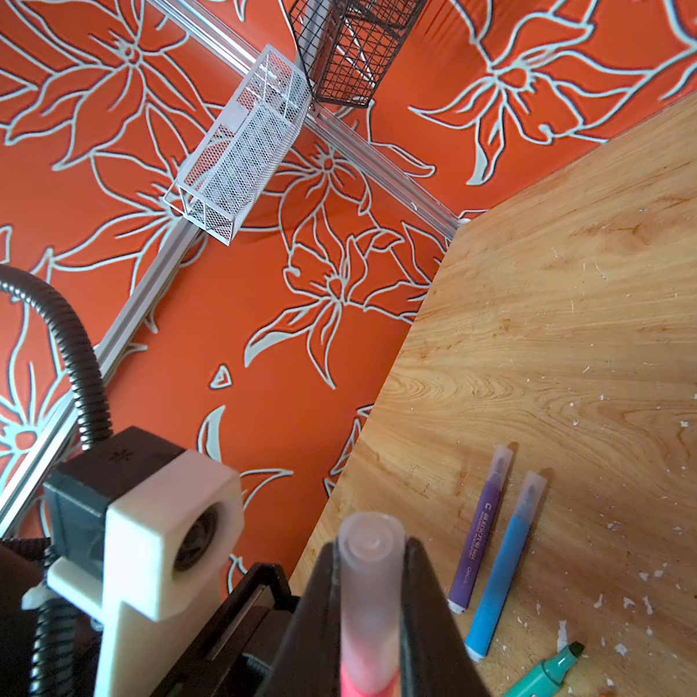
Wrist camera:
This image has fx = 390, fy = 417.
If I add a logo on one half, which half makes it overlap the blue pen near (495, 593), right or left? Answer in JSON.
Answer: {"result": "right"}
From the camera's view, which way would the translucent pen cap near (503, 456) have to be slid to move it toward the gripper, left or right? Answer in JSON.
Answer: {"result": "left"}
If I tell the robot to shift its gripper leftward in the camera frame, will that help it reach the translucent pen cap near (503, 456)? Answer in JSON.
Answer: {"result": "no"}
